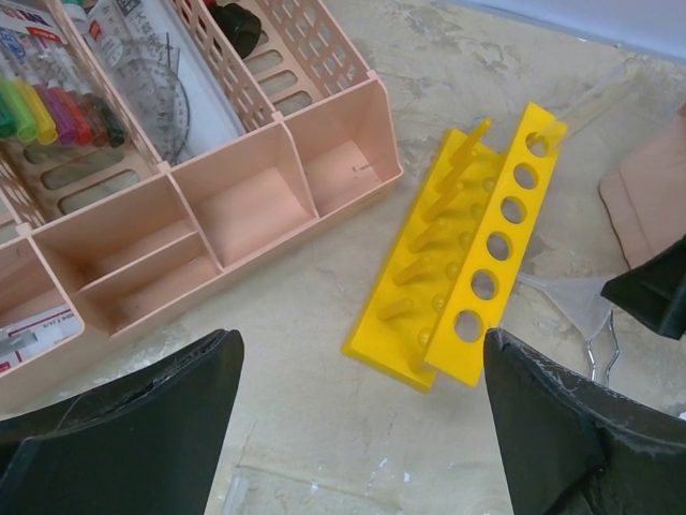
distance from the spot at [62, 63] to the spot at [159, 343]?
a) 214 millimetres
b) 131 millimetres
c) 80 millimetres
=> a)
From this vantage point, how far off is the spot at [117, 435]?
a) 128 millimetres
b) 82 millimetres
=> b)
From where this photo was taken, how far away is the spot at [62, 63]?
a) 91 millimetres
b) 351 millimetres
c) 179 millimetres
=> b)
Determine the distance from the spot at [179, 329] to the spot at [137, 237].
a) 73 millimetres
b) 24 millimetres
c) 42 millimetres
=> a)
